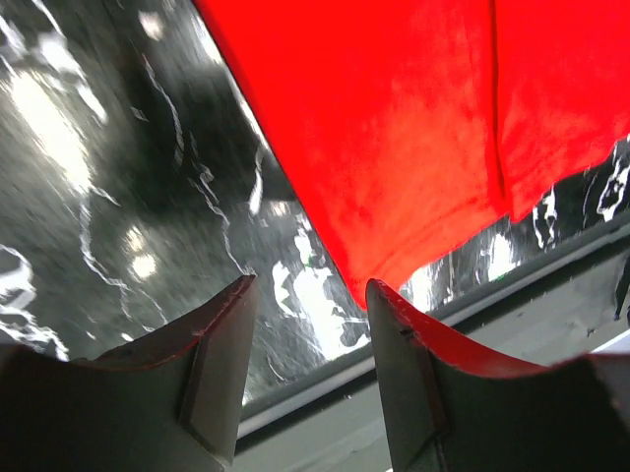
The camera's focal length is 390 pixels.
L/R of the red cloth at (420,120) w.r.t. gripper: Right
axial distance tip to the red cloth at (420,120): 75 millimeters
